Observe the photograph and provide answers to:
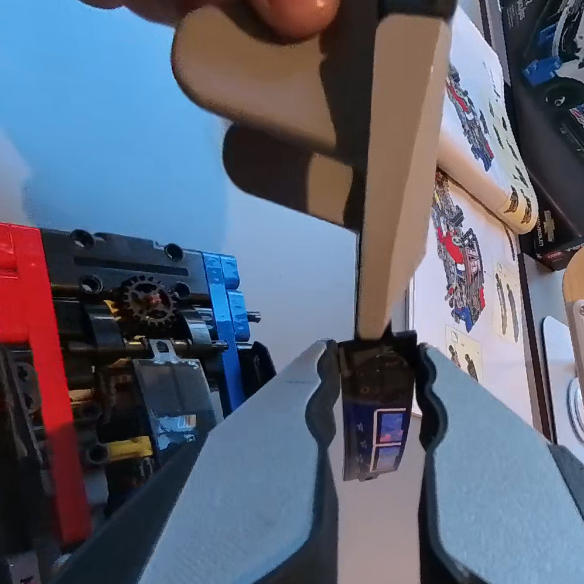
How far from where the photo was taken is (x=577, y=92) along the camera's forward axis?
595 mm

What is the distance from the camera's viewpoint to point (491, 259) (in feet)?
1.568

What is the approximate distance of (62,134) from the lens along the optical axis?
0.253 meters

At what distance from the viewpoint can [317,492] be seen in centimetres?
7.7

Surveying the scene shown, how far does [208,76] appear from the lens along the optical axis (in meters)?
0.120

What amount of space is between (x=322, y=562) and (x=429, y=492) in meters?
0.022

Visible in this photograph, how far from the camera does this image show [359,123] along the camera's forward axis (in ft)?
0.373

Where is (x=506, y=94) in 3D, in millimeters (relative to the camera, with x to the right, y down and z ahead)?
(295, -259, 664)

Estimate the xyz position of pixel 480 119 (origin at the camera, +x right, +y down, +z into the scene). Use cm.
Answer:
(20.3, -17.7, 51.9)

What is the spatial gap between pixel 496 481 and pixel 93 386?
0.142m

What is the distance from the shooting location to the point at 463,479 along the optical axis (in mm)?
76

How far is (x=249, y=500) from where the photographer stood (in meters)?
0.078

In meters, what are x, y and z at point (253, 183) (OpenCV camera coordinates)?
(-0.010, -0.032, 0.164)

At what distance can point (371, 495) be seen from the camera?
282 mm
